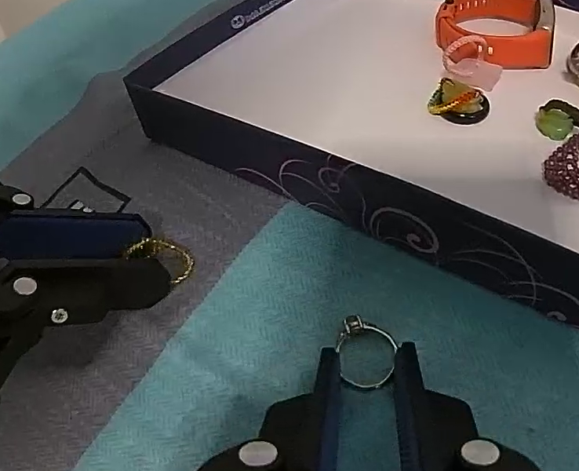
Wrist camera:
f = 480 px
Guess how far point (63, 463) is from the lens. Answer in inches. Roughly 4.9 inches from the viewpoint.
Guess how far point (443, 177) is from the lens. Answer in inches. Roughly 6.5 inches from the viewpoint.
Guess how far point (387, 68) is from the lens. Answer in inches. Roughly 8.6 inches from the viewpoint.
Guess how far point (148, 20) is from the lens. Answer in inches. Roughly 12.8 inches from the viewpoint.
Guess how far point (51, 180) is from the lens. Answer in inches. Roughly 8.4 inches from the viewpoint.
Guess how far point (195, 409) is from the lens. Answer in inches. Roughly 5.1 inches from the viewpoint.
